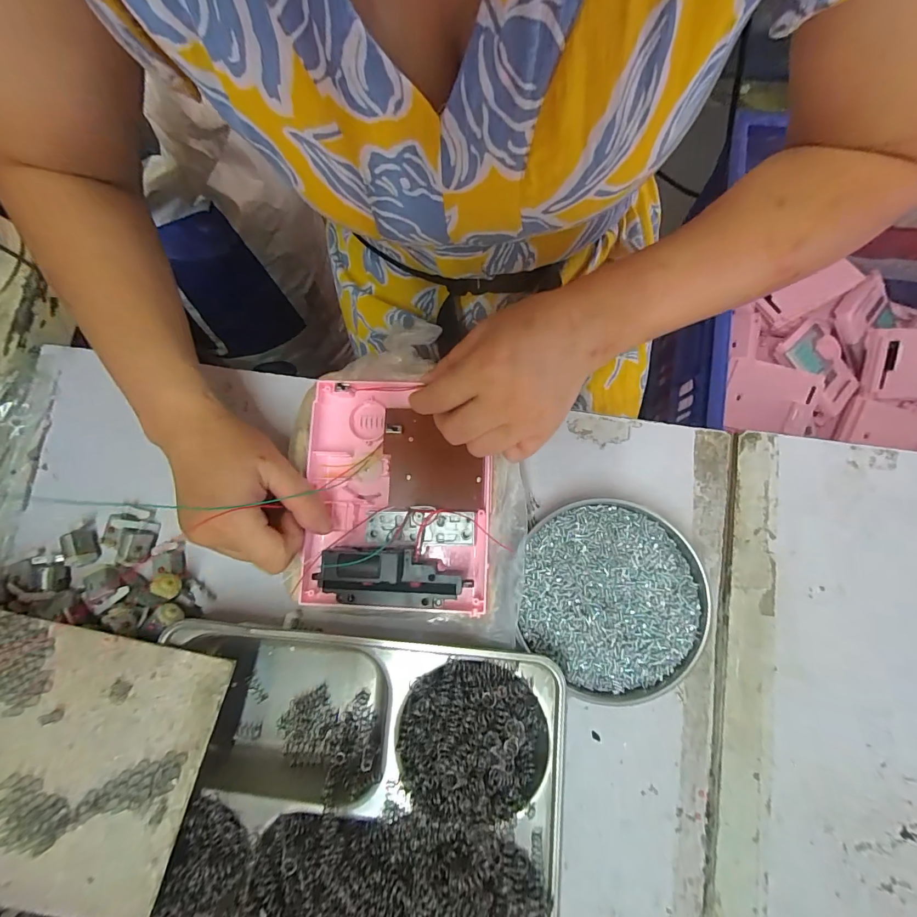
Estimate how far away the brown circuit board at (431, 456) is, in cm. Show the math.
Edge pixels: (408, 409), (408, 508)
True span ≈ 7.2 cm
Span in the image = 508 − 409 = 99 px
Focal length ≈ 420 px
Depth = focal length × true span ÷ span in the image = 420 × 7.2 ÷ 99 = 30.5 cm
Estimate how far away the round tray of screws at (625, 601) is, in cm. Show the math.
Edge pixels: (610, 499), (610, 699)
True span ≈ 14.3 cm
Span in the image = 699 − 499 = 200 px
Depth = focal length × true span ÷ span in the image = 420 × 14.3 ÷ 200 = 30.0 cm
